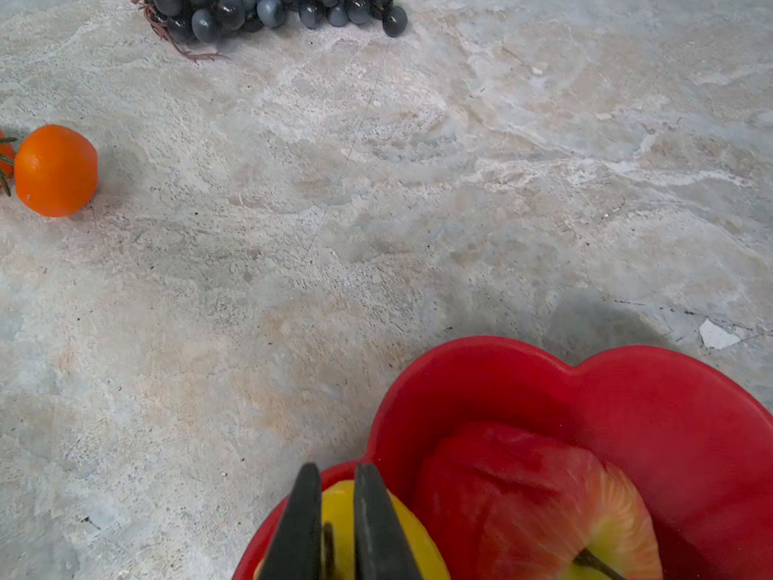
right or left: where does the fruit bowl at [679, 398] have to go to get to the yellow lemon at [431, 559]? -> left
The yellow lemon at [431, 559] is fixed. To meet it, should the fruit bowl at [679, 398] go farther from the camera or closer to the camera? Reply with one of those two words. -> closer
Picture-wise, does getting the fruit bowl at [679, 398] to the yellow lemon at [431, 559] require moving it down or up? -> down
